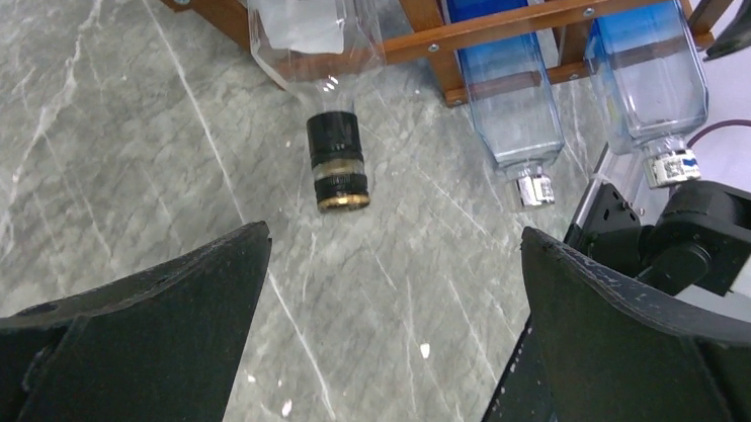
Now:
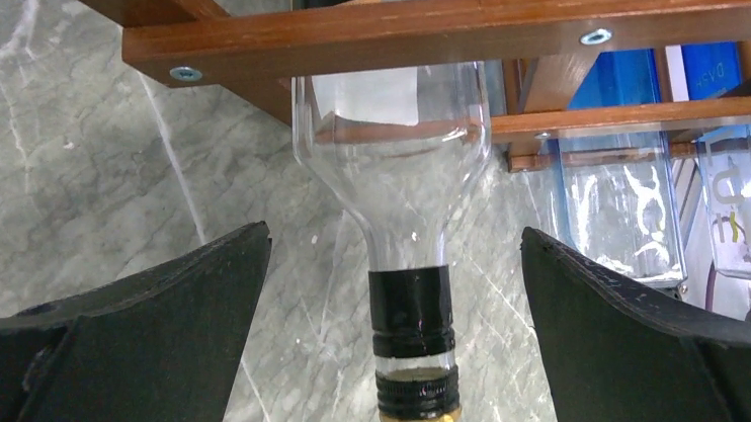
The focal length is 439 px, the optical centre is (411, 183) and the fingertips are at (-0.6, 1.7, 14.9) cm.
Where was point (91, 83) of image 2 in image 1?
[134, 42]
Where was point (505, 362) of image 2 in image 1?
[456, 248]
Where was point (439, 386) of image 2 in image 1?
[350, 177]
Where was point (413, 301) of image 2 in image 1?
[332, 128]
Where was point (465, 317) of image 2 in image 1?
[415, 210]
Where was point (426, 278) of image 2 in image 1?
[342, 119]
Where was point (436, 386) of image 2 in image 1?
[347, 177]
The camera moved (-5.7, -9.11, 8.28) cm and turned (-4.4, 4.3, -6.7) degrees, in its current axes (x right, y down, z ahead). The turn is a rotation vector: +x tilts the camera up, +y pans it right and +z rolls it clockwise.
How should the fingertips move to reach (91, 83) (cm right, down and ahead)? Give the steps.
In image 1: (134, 42)
Lens distortion: small
Without the rotation = (134, 42) rotated by (4.4, -4.3, 6.7) degrees = (98, -41)
Disparity in y = -41 - 83 = -124 px
Pixels from centre = -41 - 183 = -224 px
Depth = (focal length * move down - pixels from centre * move ahead) / disparity = (439 * (-9.11) - (-224) * 8.28) / (-124) = (-3999.29 - (-1854.72)) / (-124) = -2144.57 / (-124) = 17.3 cm
Right of the camera ~ -12.8 cm
Down from the camera ~ -4.0 cm
Offset = (right, down, depth) - fingertips = (-12.8, -4.0, 17.3) - (-0.6, 1.7, 14.9) = (-12.2, -5.7, 2.4) cm
Between the fingers? no
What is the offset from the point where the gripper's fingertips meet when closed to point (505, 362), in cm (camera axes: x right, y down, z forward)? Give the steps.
In image 1: (456, 248)
Lens distortion: small
Without the rotation = (456, 248) rotated by (4.4, -4.3, 6.7) degrees = (417, 217)
Disparity in y = 217 - 362 = -145 px
Pixels from centre = 217 - 183 = 34 px
Depth = (focal length * move down - pixels from centre * move ahead) / disparity = (439 * (-9.11) - 34 * 8.28) / (-145) = (-3999.29 - 281.52) / (-145) = -4280.81 / (-145) = 29.5 cm
Right of the camera = (x - centre x) * depth / focal length = (505 - 411) * 29.5 / 439 = 6.3 cm
Down from the camera = (y - centre y) * depth / focal length = (362 - 183) * 29.5 / 439 = 12.0 cm
Offset = (right, down, depth) - fingertips = (6.3, 12.0, 29.5) - (-0.6, 1.7, 14.9) = (6.9, 10.3, 14.6) cm
Between the fingers? no
